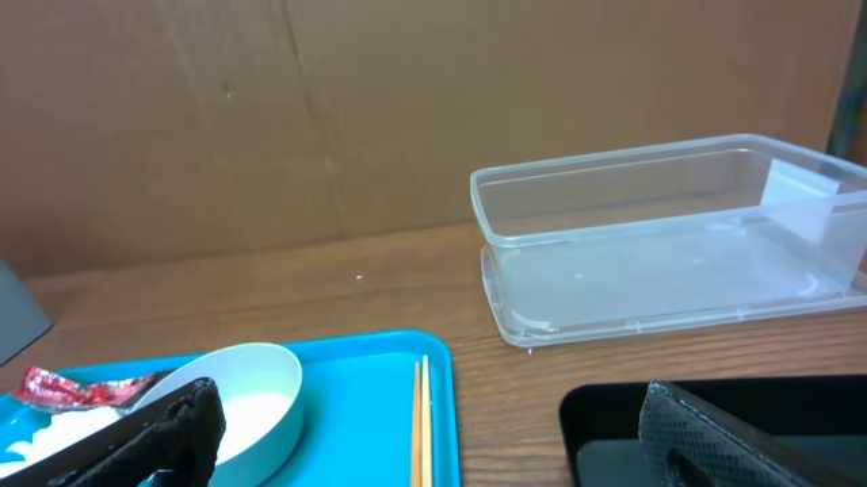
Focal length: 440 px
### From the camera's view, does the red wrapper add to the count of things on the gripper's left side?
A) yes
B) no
A)

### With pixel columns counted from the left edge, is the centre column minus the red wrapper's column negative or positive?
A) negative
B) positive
B)

